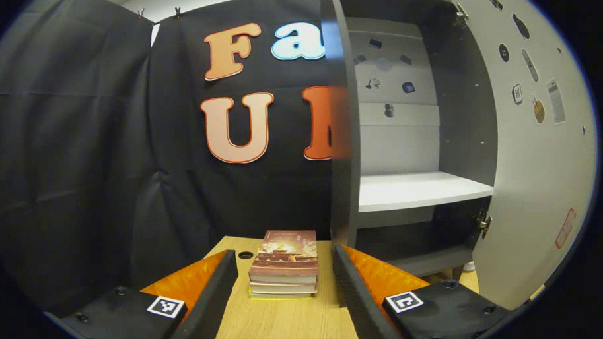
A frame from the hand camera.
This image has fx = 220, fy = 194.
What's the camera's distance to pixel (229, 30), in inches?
29.3
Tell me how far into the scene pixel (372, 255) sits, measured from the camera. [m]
0.475
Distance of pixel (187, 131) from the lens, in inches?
33.1
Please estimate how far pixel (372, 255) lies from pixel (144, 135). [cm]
96.6
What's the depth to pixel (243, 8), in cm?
72.1
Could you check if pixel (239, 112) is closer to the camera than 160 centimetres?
Yep.
